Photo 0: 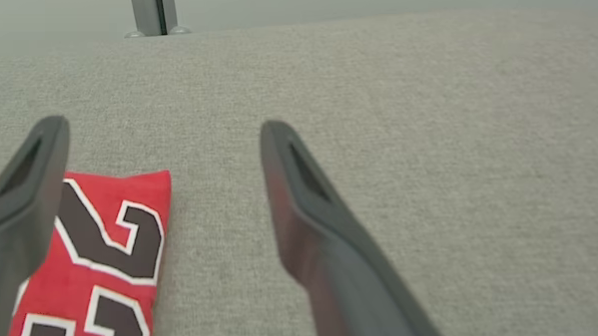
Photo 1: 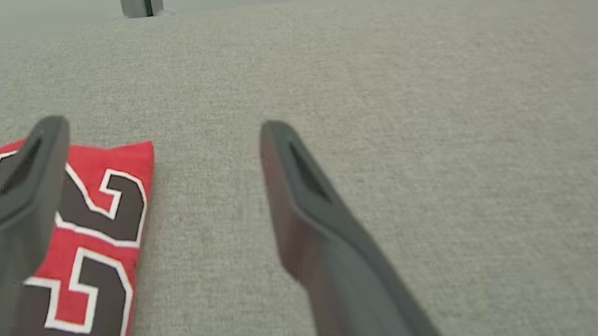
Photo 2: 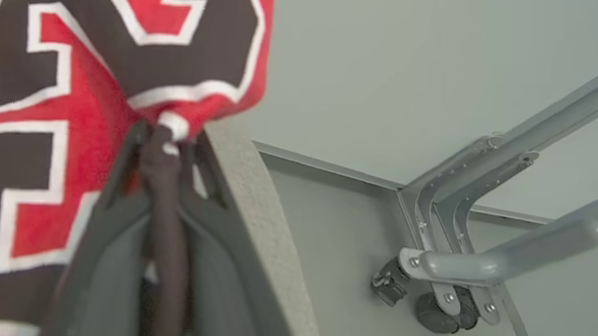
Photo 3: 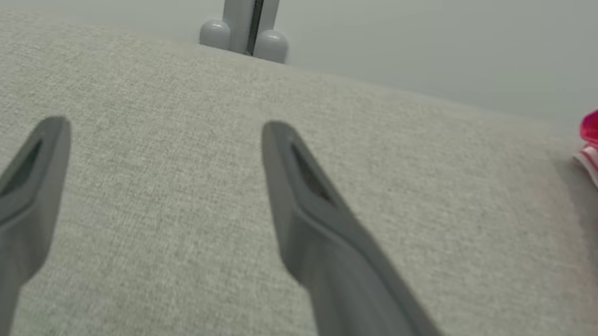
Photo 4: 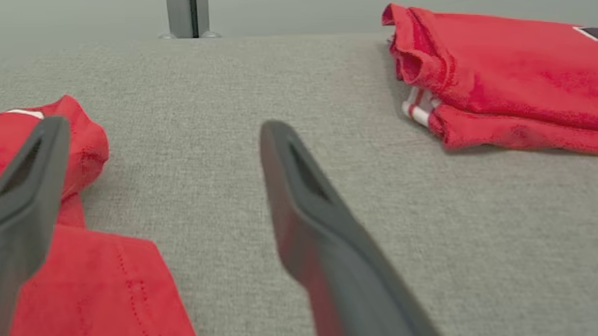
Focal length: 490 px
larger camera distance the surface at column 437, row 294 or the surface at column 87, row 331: The surface at column 437, row 294.
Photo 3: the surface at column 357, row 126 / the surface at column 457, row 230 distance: 7 centimeters.
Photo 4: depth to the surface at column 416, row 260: 25 centimeters.
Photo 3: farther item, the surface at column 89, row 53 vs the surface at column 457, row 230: The surface at column 89, row 53.
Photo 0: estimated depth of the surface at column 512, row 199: 26 centimeters.
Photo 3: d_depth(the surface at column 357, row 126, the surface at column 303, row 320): 10 centimeters.
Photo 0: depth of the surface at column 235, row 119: 30 centimeters.
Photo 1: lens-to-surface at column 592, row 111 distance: 30 centimeters.
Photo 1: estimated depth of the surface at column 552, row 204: 24 centimeters.
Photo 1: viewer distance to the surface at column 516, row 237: 23 centimeters.
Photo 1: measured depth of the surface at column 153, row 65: 33 centimeters.
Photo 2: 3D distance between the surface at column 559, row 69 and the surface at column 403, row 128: 22 centimeters.
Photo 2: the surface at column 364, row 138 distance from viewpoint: 81 centimeters.
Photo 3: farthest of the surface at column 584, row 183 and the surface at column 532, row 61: The surface at column 532, row 61.
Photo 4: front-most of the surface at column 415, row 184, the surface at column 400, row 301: The surface at column 400, row 301.
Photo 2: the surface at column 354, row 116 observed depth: 76 centimeters.
